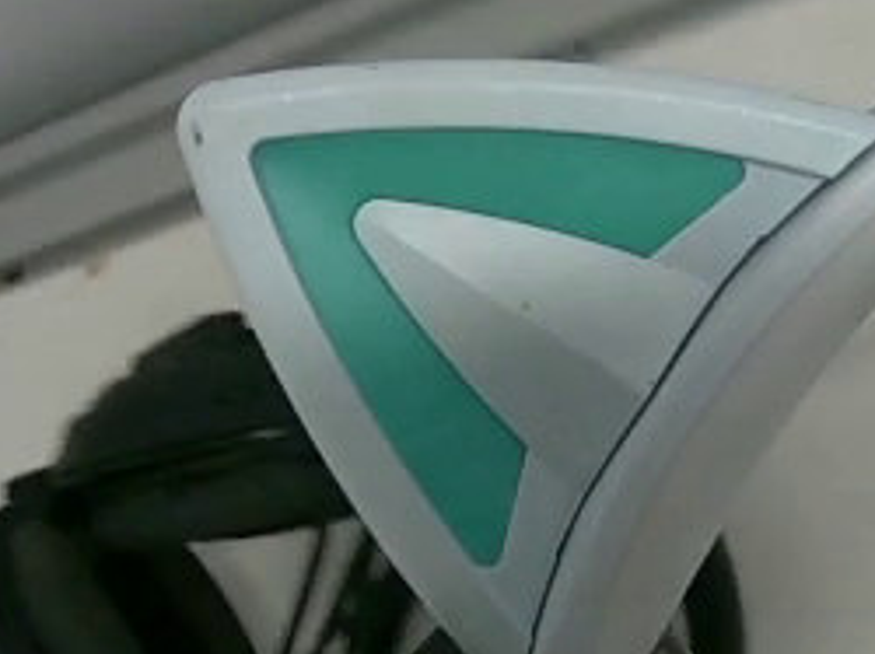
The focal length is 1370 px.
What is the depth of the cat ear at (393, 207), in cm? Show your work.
Physical size ≈ 4.1 cm
Edge pixels: (210, 86), (654, 380)
Size in the image = √((654 − 210)² + (380 − 86)²) = 533 px
Depth = focal length × physical size ÷ size in the image = 1370 × 4.1 ÷ 533 = 10.5 cm
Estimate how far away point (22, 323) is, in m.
0.440
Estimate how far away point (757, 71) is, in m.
0.344
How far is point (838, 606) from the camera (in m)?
0.330
